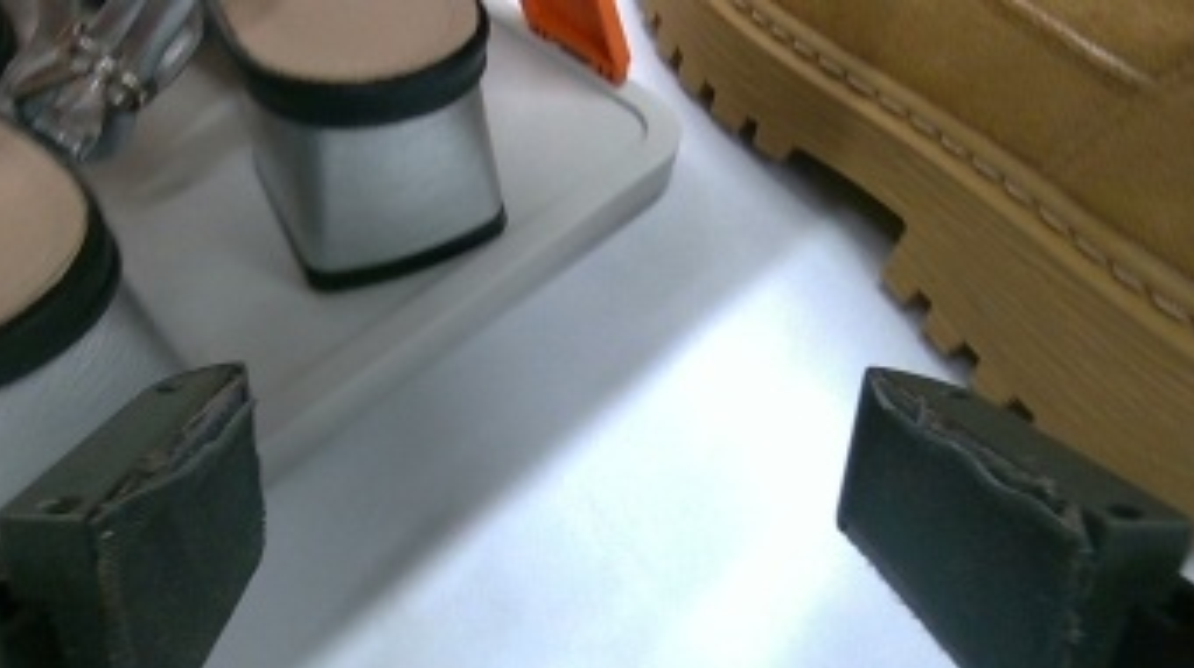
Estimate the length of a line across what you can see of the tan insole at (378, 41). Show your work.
Real size ≈ 4.2 cm
Endpoints: (239, 41), (463, 41)
Size in the image = 463 - 239 = 224 px
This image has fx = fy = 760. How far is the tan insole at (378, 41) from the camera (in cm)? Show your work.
Depth = focal length * real size / size in the image = 760 * 4.2 / 224 = 14.2 cm
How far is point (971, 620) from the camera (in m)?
0.07
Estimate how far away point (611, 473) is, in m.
0.17
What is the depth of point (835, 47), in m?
0.19
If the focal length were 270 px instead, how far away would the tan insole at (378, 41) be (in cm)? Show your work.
Depth = focal length * real size / size in the image = 270 * 4.2 / 224 = 5.1 cm
